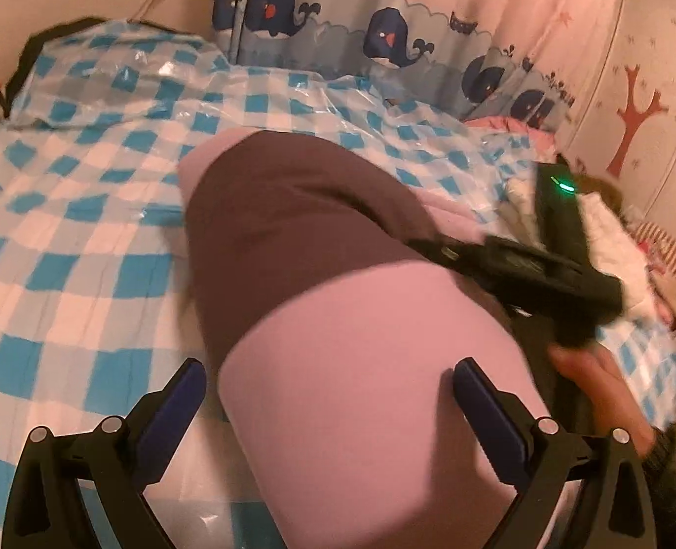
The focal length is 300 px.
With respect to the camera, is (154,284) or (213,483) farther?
(154,284)

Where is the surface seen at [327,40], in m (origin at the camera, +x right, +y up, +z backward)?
(-0.025, 0.788, -0.803)

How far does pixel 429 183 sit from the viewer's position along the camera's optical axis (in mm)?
632

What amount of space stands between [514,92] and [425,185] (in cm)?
98.9

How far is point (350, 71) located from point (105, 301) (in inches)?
40.72

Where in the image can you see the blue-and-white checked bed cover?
(58, 230)

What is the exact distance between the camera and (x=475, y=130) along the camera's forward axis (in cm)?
106.3

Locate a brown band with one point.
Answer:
(289,230)

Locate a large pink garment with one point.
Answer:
(369, 397)

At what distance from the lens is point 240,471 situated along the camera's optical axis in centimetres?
16.2

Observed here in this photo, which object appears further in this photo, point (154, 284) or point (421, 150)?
point (421, 150)

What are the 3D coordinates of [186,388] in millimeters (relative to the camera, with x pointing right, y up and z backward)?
(-50, -38, -87)

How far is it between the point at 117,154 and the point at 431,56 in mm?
1054

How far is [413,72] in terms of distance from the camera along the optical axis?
2.995 ft

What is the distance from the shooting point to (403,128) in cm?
76.0

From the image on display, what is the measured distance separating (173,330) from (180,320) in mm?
11

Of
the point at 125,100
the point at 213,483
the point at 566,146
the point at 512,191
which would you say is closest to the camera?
the point at 213,483

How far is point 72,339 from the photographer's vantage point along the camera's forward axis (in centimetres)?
17.6

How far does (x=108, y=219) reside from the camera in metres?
0.279

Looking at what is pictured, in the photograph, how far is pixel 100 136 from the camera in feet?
1.247

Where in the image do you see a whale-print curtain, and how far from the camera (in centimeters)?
[379,32], 76.0 centimeters
